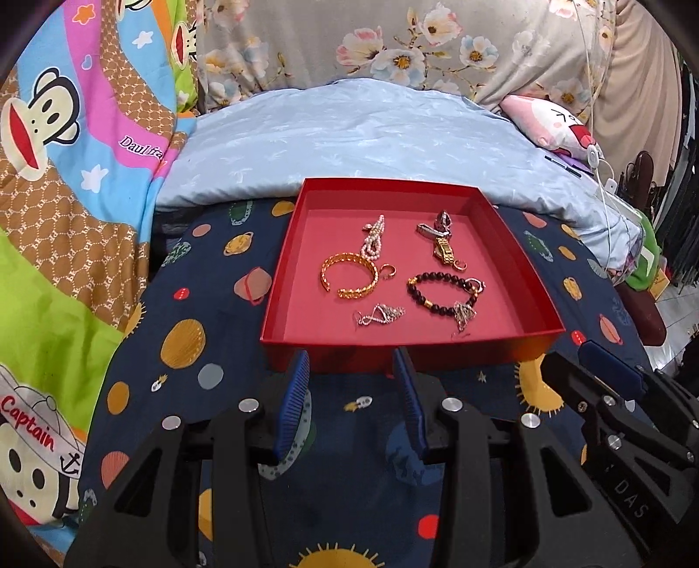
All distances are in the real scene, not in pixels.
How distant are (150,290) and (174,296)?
0.147 feet

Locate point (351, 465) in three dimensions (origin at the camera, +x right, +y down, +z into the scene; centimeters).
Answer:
(0.1, 12.6, 15.6)

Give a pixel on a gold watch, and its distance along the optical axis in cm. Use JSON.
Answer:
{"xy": [442, 249], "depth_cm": 29.0}

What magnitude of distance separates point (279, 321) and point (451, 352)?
0.137 metres

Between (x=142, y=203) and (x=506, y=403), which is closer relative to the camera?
(x=506, y=403)

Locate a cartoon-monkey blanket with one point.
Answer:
[66,184]

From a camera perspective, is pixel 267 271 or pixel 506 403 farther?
pixel 267 271

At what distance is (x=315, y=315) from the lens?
24.2 cm

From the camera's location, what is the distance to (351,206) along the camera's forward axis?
1.160ft

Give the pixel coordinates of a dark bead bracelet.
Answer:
(430, 297)

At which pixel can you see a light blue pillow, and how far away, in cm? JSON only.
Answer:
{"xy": [371, 140], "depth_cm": 47.3}

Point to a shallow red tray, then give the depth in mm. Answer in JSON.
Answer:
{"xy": [520, 271], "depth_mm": 240}

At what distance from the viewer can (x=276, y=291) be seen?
0.674 ft

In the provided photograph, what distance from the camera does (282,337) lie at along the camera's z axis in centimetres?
21.6

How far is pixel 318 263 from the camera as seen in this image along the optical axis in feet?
0.945

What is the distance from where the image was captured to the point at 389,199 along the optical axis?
1.142ft

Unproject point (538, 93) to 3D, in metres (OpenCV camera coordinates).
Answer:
(0.805, -0.814, 0.711)

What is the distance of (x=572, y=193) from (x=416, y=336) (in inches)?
21.72

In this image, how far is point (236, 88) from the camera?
82.3 centimetres

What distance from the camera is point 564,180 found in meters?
0.487

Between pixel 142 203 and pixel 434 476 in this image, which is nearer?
pixel 434 476

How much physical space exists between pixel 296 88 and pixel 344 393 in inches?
43.63

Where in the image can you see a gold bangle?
(348, 275)
